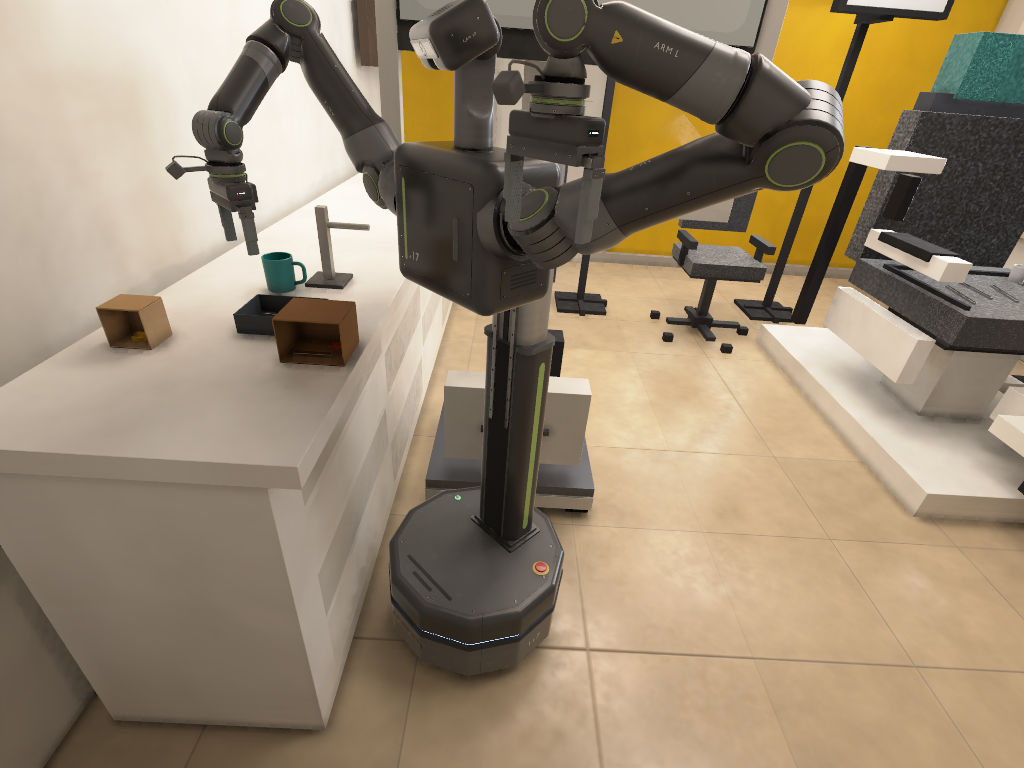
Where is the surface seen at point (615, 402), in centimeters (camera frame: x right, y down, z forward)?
(55.3, 9.9, 272.9)

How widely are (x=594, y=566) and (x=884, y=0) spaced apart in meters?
3.389

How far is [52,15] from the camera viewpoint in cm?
109.7

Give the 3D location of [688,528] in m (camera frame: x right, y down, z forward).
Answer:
(0.684, 0.560, 1.980)

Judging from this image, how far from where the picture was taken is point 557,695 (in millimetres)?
1410

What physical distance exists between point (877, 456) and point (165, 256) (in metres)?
2.905

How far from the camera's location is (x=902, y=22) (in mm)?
3918

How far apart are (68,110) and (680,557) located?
2.154 meters

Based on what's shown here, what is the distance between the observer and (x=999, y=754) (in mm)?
1355

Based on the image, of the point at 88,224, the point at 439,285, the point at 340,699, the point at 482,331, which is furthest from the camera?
the point at 482,331

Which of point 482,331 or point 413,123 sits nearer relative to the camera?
point 482,331

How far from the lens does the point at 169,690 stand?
121.2cm

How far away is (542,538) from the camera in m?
1.549

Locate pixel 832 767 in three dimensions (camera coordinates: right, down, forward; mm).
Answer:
(817, 978, 1302)

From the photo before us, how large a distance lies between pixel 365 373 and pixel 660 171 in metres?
1.050

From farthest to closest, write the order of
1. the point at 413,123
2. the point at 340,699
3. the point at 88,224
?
the point at 413,123 → the point at 340,699 → the point at 88,224

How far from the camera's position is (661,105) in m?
4.225

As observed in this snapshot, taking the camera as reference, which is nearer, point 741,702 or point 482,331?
point 741,702

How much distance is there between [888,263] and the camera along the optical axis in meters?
2.655

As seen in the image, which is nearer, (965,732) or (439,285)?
(439,285)

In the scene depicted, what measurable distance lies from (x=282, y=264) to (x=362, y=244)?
0.522 m

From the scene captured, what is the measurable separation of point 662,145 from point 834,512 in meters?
3.433

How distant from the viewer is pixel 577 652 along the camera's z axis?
1520 mm
